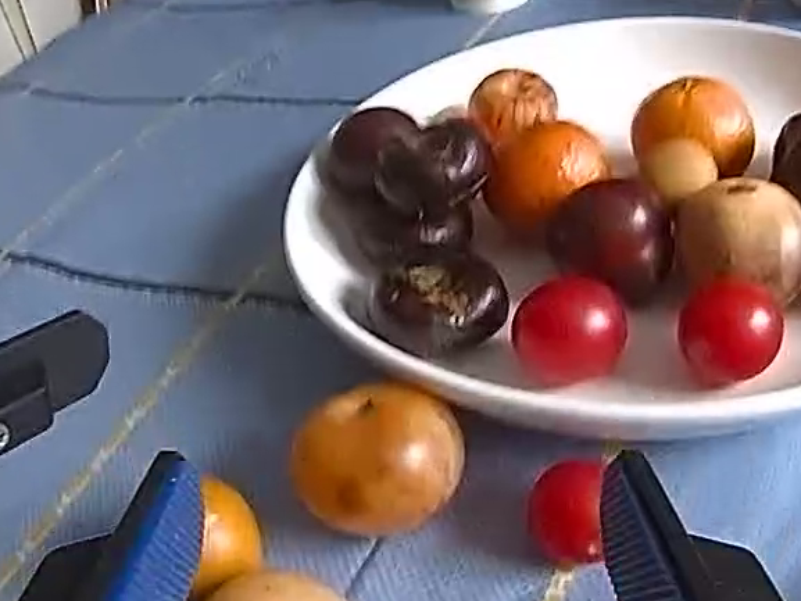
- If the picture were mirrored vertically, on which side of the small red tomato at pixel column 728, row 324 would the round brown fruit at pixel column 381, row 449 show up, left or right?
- Left
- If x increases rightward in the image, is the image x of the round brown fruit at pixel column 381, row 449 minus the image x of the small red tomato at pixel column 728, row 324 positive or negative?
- Negative
